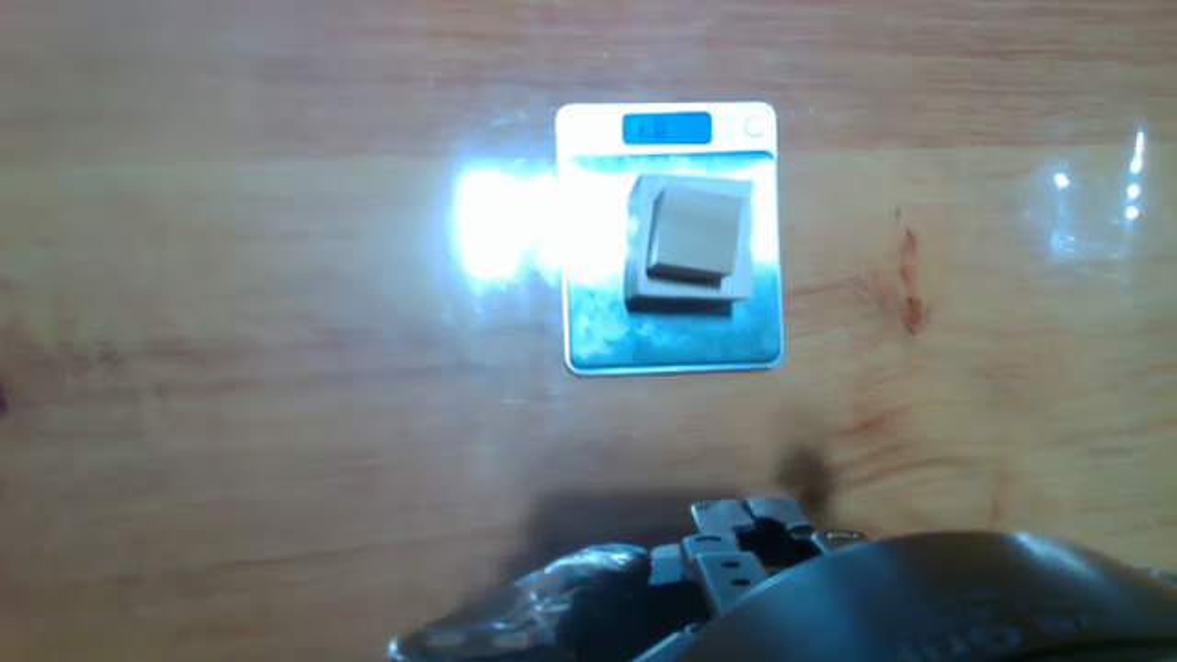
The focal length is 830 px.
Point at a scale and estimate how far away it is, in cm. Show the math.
Pixel: (622, 140)
Edge pixels: (665, 103), (675, 371)
Apparent size = √((675 − 665)² + (371 − 103)²) = 268 px
Real size ≈ 12.8 cm
Depth = focal length × real size / apparent size = 830 × 12.8 / 268 = 39.6 cm
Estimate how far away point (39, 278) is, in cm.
38.7
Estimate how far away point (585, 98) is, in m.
0.406
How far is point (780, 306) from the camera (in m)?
0.401
